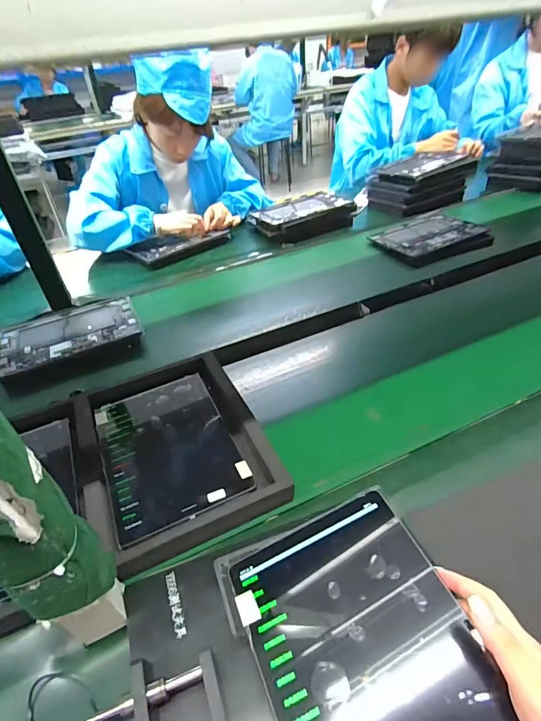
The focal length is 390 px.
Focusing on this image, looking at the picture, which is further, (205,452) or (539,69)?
(539,69)

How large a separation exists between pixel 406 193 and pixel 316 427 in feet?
2.78

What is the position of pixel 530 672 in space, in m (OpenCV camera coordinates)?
(0.160, 0.192, 0.231)

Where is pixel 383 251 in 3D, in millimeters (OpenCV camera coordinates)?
(269, -256, 951)

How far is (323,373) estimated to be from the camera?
0.64 m

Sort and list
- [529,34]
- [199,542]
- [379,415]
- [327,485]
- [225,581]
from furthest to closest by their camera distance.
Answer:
[529,34] > [379,415] > [327,485] > [199,542] > [225,581]

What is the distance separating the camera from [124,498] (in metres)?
0.46

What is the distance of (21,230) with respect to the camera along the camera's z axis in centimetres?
73.5

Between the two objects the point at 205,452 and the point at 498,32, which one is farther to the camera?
the point at 498,32

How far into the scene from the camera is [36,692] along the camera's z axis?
0.32m

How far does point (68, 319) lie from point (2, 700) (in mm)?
634

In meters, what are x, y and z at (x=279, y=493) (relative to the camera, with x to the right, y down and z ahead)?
(0.010, 0.154, 0.436)

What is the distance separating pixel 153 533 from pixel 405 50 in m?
1.62

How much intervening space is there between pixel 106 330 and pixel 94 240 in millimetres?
397

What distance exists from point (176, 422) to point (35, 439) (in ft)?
0.64

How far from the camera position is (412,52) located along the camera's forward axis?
1.33m

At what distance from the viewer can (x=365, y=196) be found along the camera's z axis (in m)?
1.26

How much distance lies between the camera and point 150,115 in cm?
97.2

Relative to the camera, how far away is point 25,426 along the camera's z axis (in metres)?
0.59

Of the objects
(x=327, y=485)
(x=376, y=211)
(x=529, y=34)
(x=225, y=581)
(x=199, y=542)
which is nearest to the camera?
(x=225, y=581)

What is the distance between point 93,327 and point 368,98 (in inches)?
50.00

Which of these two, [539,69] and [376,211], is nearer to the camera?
[376,211]

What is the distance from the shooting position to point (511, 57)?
1599 millimetres
